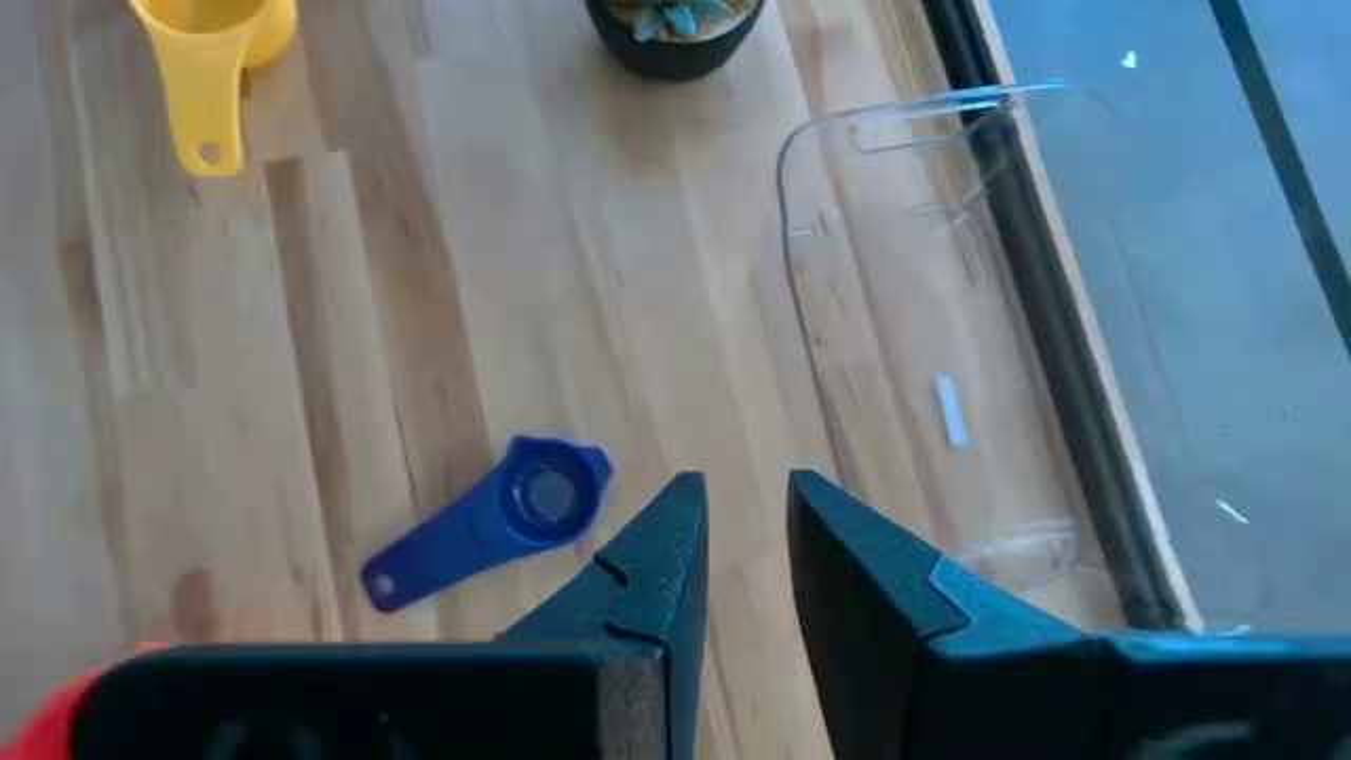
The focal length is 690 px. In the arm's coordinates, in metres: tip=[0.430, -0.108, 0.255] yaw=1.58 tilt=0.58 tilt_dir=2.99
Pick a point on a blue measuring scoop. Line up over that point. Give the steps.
Blue measuring scoop: pixel (497, 518)
Where the gripper would land: (658, 523)
Offset right in the picture ≈ -0.080 m
Offset up in the picture ≈ 0.002 m
Picture right, in the arm's axes = (cos(yaw), sin(yaw)) = (cos(1.58), sin(1.58)) = (-0.009, 1.000)
Picture up, in the arm's axes = (-sin(yaw), cos(yaw)) = (-1.000, -0.009)
Move = offset right · picture right + offset up · picture up = -0.080 · (-0.009, 1.000) + 0.002 · (-1.000, -0.009) = (-0.001, -0.080) m
New position = tip + move = (0.430, -0.108) + (-0.001, -0.080) = (0.429, -0.188) m
Length of the move = √((-0.001)² + (-0.080)²) = 0.080 m
Lined up already (within 0.02 m)? 0.080 ≥ 0.02, so no
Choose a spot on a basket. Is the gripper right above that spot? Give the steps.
Basket: pixel (786, 212)
Where the gripper would land: (658, 523)
Offset right in the picture ≈ 0.074 m
Offset up in the picture ≈ 0.180 m
Picture right, in the arm's axes = (cos(yaw), sin(yaw)) = (cos(1.58), sin(1.58)) = (-0.009, 1.000)
Picture up, in the arm's axes = (-sin(yaw), cos(yaw)) = (-1.000, -0.009)
Move = offset right · picture right + offset up · picture up = 0.074 · (-0.009, 1.000) + 0.180 · (-1.000, -0.009) = (-0.181, 0.072) m
New position = tip + move = (0.430, -0.108) + (-0.181, 0.072) = (0.249, -0.036) m
Length of the move = √((-0.181)² + 0.072²) = 0.195 m
Lined up (within 0.02 m)? 0.195 ≥ 0.02, so no
